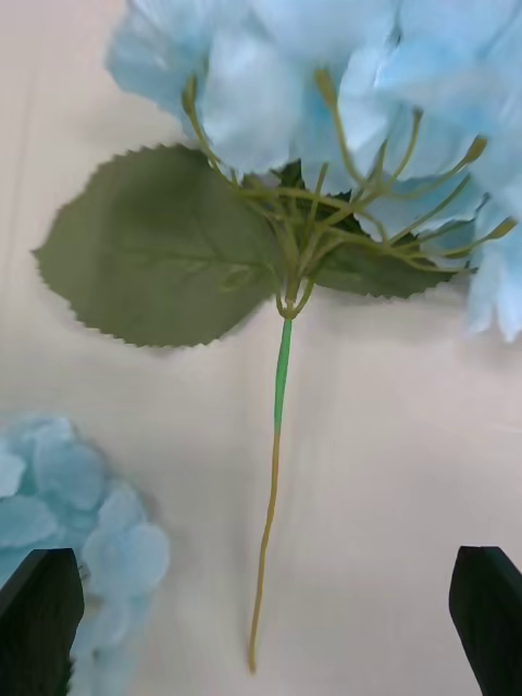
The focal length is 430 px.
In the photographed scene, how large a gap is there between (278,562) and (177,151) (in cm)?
20.1

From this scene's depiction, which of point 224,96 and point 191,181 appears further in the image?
point 191,181

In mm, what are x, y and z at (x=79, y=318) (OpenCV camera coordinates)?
(-78, -14, 189)

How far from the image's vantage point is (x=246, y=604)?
0.223 m

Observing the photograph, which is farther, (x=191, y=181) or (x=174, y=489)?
(x=174, y=489)

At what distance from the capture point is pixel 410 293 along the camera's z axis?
180mm

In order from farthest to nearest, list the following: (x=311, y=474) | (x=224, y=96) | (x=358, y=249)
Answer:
1. (x=311, y=474)
2. (x=358, y=249)
3. (x=224, y=96)

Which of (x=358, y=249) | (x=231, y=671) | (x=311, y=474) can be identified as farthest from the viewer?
(x=231, y=671)

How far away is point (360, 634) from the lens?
0.703ft

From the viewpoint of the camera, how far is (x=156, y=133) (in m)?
0.190

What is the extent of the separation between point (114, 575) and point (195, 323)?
0.388 ft

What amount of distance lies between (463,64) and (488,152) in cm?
2.5

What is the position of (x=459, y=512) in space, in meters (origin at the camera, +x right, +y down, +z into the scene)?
(0.094, 0.075, 0.195)

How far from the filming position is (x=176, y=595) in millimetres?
229

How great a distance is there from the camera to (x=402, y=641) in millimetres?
211

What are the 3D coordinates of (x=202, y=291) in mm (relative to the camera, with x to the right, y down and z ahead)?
(-23, -26, 191)

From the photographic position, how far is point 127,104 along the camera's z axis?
0.191 m

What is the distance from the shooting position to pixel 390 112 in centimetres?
10.8

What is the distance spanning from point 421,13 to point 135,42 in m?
0.084

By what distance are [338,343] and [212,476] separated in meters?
0.091

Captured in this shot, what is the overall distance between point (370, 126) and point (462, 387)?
0.402 feet

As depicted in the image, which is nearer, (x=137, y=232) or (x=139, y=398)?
(x=137, y=232)

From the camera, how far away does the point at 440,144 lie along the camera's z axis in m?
0.115
